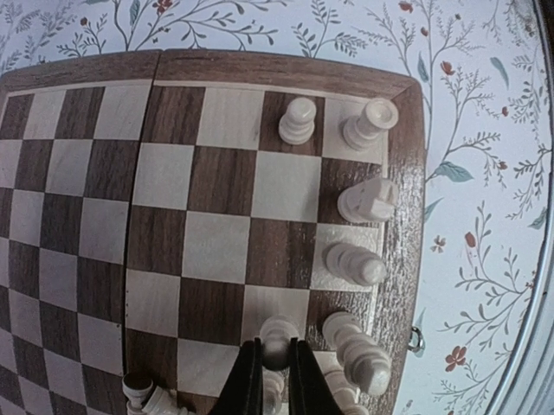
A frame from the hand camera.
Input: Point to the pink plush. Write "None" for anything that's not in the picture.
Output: None
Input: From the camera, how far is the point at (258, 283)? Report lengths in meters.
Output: About 0.129 m
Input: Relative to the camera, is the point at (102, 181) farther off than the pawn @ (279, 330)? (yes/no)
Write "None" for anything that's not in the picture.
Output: Yes
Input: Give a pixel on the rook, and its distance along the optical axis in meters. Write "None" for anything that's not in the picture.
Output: (370, 123), 0.106 m
